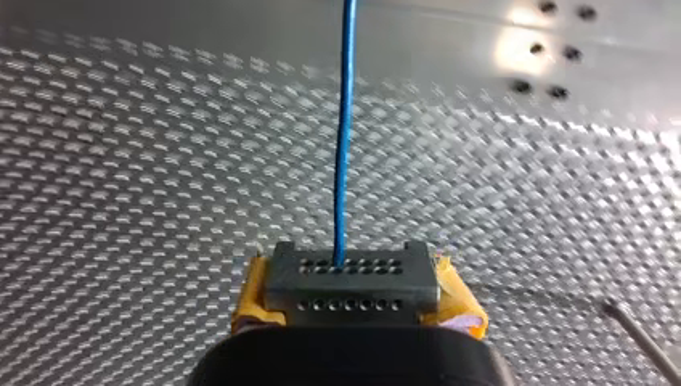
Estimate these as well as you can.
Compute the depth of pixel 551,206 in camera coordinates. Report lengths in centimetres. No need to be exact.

42

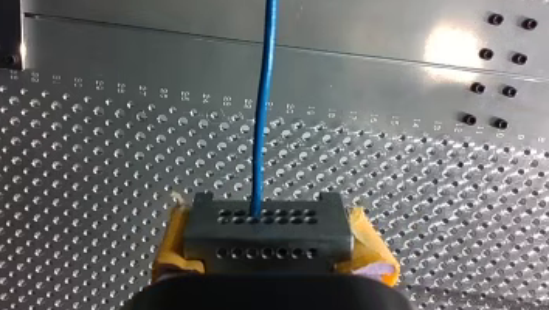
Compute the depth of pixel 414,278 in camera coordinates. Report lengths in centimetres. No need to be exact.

50

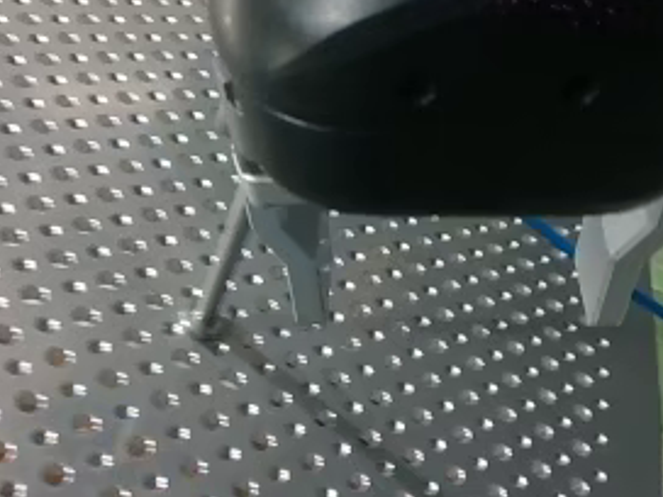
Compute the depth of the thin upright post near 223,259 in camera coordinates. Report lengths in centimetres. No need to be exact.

28

